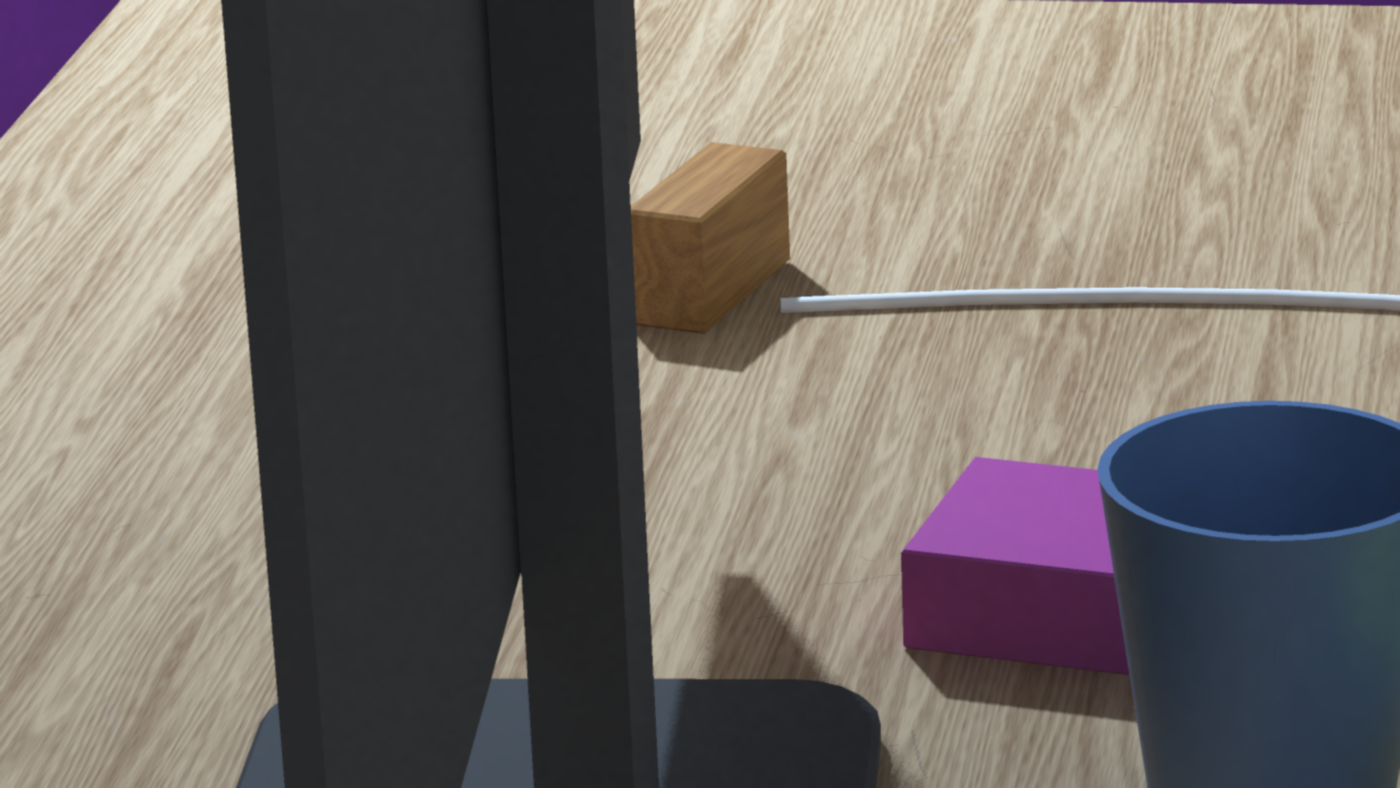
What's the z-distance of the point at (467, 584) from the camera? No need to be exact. Approximately 115 centimeters.
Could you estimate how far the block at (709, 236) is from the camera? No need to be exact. Estimated at 164 centimeters.
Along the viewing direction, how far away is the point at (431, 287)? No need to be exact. 109 centimeters or so.
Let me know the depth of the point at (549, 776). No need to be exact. Close to 125 centimeters.
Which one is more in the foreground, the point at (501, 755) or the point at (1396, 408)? The point at (501, 755) is closer to the camera.
